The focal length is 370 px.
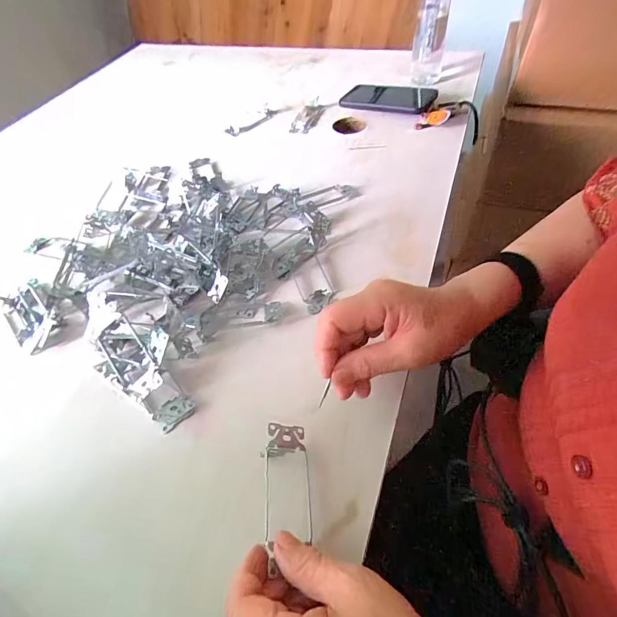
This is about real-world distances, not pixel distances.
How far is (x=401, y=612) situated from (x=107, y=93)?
1.140 meters

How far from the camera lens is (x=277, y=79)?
807 millimetres

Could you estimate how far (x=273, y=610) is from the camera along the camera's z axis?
0.670ft

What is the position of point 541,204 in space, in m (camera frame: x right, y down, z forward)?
(0.528, -0.236, 0.838)

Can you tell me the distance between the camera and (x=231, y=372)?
38.2 cm

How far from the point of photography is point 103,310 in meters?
0.405

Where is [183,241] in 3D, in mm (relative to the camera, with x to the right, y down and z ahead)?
(-154, -83, 456)

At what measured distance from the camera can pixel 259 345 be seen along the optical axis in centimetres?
39.4

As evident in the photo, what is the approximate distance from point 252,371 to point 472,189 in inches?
29.89

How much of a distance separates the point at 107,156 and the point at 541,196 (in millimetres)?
1057

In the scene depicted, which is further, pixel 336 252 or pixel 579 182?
pixel 579 182

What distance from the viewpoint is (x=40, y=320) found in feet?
1.377

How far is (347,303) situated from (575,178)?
792mm

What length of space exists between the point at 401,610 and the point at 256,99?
93.2 centimetres

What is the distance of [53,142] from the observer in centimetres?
89.8

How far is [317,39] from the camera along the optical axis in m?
1.551

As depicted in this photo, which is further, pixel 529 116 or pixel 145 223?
pixel 529 116

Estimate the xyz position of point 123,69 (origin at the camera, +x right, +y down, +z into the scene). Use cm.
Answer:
(-46.1, -59.3, 92.0)

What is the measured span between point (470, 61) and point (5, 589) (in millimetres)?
978

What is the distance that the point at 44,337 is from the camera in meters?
0.409

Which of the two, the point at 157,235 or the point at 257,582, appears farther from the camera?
the point at 157,235

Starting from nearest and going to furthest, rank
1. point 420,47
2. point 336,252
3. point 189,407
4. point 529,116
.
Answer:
point 189,407 → point 336,252 → point 420,47 → point 529,116

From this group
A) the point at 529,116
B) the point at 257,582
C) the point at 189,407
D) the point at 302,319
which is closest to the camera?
the point at 257,582
